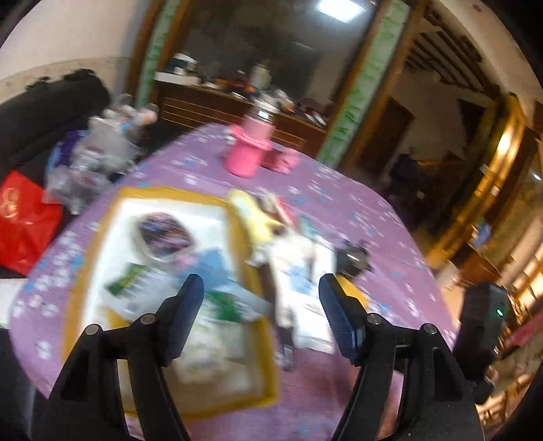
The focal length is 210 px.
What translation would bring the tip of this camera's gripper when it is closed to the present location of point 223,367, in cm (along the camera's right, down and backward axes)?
(-3.4, 9.7, -2.4)

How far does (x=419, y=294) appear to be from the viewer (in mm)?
405

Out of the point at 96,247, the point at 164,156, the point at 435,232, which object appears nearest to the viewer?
the point at 96,247

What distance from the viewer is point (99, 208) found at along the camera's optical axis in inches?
10.26

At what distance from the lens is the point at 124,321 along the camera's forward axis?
0.14 metres

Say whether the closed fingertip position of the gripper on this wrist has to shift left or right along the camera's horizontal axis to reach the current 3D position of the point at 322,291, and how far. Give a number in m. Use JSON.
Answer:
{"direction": "right", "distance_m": 0.035}

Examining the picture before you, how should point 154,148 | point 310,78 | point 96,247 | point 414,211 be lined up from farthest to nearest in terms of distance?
point 414,211 > point 310,78 > point 154,148 > point 96,247

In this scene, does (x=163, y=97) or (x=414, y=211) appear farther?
(x=414, y=211)

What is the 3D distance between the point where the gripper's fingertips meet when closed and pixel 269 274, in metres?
0.11

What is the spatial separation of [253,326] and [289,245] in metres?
0.11

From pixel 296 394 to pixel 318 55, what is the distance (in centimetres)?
168.9

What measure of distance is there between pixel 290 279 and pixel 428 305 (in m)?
0.43

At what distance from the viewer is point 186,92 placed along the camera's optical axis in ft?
3.67

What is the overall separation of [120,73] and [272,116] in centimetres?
163.5

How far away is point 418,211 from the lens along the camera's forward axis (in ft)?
8.32

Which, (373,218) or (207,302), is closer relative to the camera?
(207,302)

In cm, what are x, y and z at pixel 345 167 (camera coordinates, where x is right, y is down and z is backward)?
(64.3, -42.0, -146.6)

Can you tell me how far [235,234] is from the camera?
1.003 ft

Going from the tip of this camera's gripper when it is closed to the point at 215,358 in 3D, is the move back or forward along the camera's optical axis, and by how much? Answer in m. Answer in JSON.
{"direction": "forward", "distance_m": 0.025}

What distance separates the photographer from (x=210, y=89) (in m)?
1.11

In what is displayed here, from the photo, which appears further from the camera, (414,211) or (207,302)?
(414,211)

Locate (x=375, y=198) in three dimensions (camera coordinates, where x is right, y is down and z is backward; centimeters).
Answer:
(50.7, -10.3, -82.8)

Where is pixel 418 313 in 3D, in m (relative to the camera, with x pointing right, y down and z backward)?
(0.361, 0.210, -0.345)

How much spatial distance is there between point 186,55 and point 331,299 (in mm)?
1605

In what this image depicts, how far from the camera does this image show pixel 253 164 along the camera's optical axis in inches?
19.35

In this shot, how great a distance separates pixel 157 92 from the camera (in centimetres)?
111.6

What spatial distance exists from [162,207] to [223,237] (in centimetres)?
11.1
